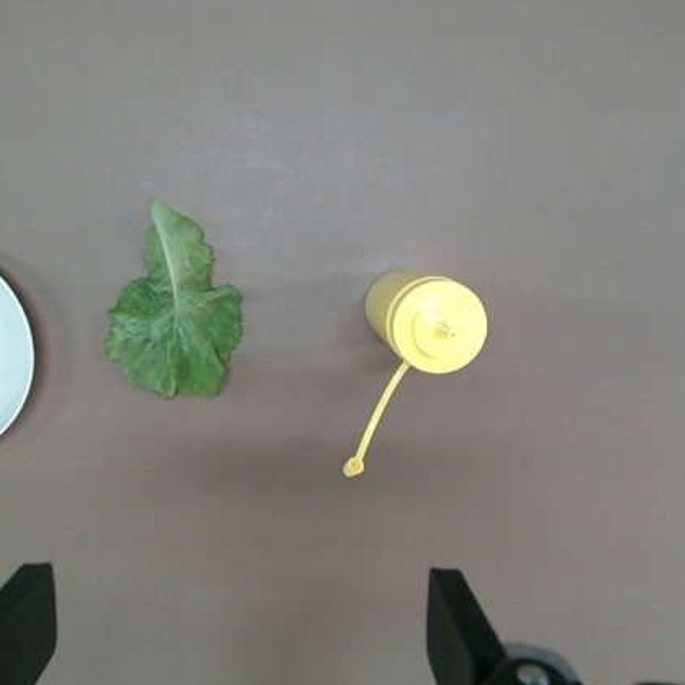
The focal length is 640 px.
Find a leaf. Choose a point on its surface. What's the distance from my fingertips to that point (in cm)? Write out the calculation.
Where the fingertips would meet: pixel (247, 584), depth ≈ 16.4 cm
Leaf: pixel (174, 338), depth ≈ 56.1 cm
Forward = object depth - fingertip depth = 56.1 - 16.4 = 39.7 cm
Right of the fingertips ≈ -9.0 cm
Down from the fingertips ≈ -7.3 cm
Total distance = √(forward² + right² + down²) = √(39.7² + (-9.0)² + (-7.3)²) = 41.4 cm
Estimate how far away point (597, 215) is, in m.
0.559
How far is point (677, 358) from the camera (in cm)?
57.8
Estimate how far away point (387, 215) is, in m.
0.561
